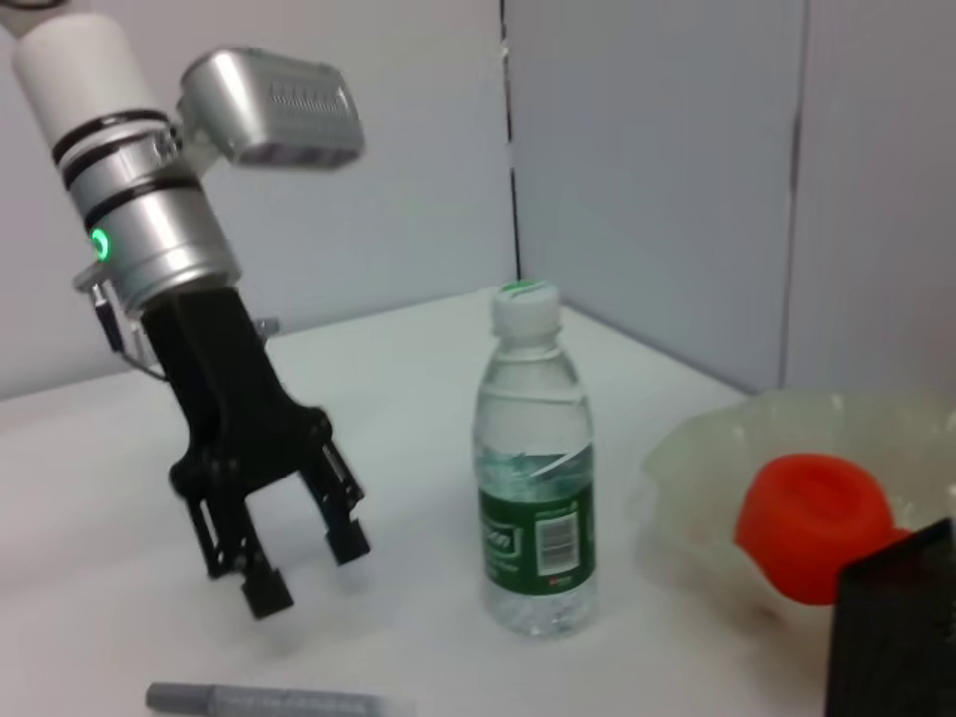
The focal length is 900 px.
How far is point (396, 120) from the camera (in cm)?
89.8
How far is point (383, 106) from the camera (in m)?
0.887
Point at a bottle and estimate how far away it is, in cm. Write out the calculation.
Location: (532, 436)
Edges: (529, 281), (537, 635)
Apparent size = √((537 − 529)² + (635 − 281)²) = 354 px
Actual size ≈ 18.2 cm
Depth = focal length × actual size / apparent size = 900 × 18.2 / 354 = 46.3 cm
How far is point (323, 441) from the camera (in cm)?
44.6
